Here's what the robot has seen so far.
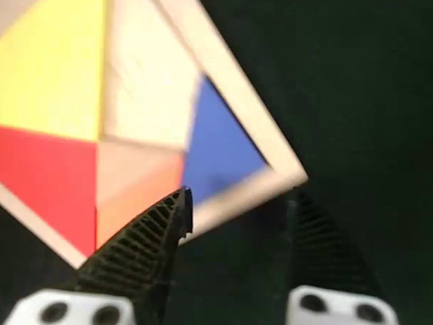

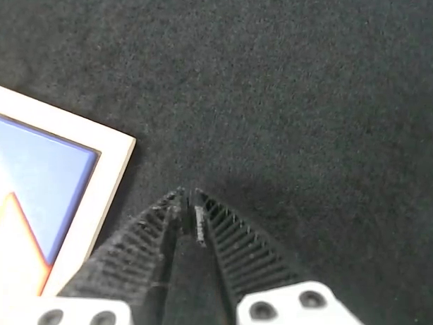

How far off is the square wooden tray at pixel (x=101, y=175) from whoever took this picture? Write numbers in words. one hundred thirty-four millimetres
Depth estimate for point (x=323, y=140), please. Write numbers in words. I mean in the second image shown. one hundred fifty-one millimetres
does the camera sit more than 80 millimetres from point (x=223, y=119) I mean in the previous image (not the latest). yes
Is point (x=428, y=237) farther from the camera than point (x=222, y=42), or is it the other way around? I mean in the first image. point (x=428, y=237)
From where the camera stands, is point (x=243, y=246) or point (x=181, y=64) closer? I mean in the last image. point (x=243, y=246)
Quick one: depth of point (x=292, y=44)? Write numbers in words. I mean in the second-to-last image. one hundred thirty millimetres
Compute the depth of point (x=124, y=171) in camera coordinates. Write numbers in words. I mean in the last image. one hundred forty-one millimetres
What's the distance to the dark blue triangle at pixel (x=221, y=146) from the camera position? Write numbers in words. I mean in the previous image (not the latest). one hundred forty-four millimetres
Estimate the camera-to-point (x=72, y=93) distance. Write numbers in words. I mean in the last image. one hundred forty millimetres
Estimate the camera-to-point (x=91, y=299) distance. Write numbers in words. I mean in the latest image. seventy-eight millimetres
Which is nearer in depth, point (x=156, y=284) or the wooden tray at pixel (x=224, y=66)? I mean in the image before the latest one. point (x=156, y=284)
